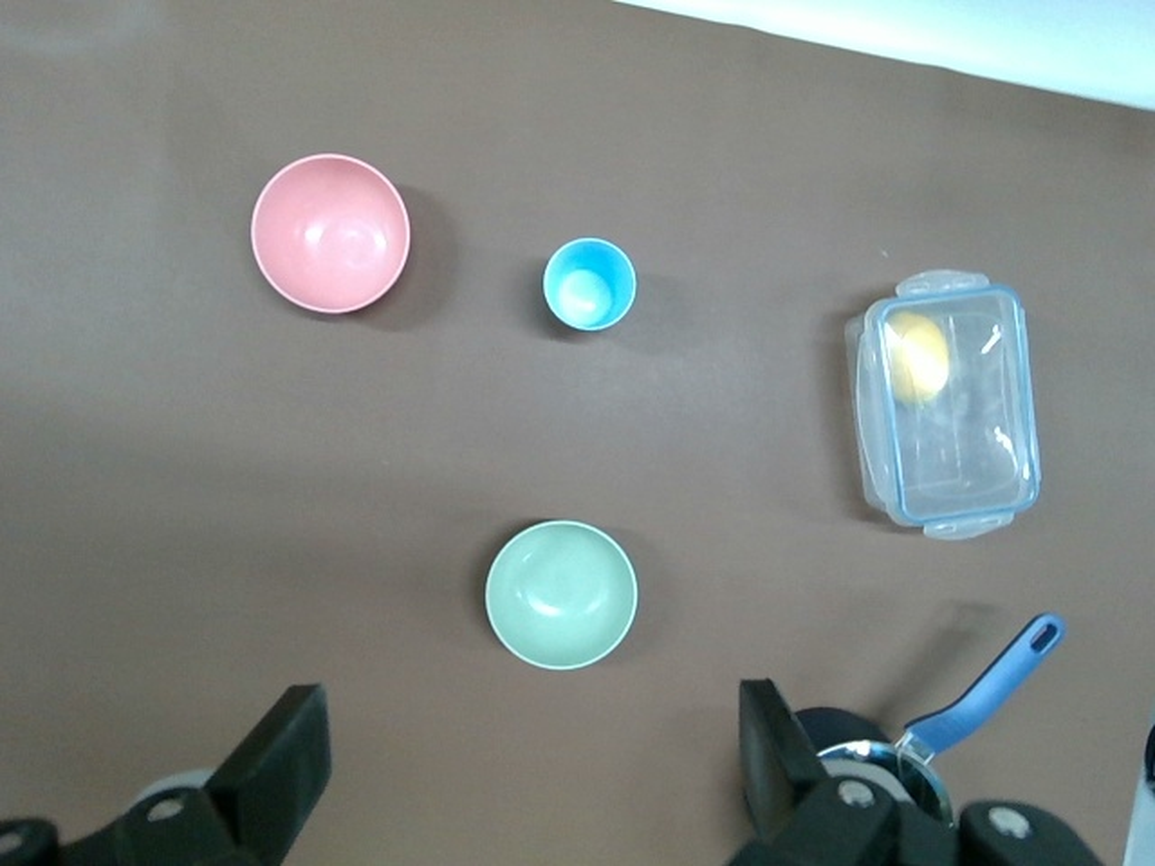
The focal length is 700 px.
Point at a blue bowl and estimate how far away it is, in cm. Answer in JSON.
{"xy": [591, 280], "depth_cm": 64.6}
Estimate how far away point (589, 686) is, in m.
0.68
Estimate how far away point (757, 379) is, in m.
0.68
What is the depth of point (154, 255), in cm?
64.3
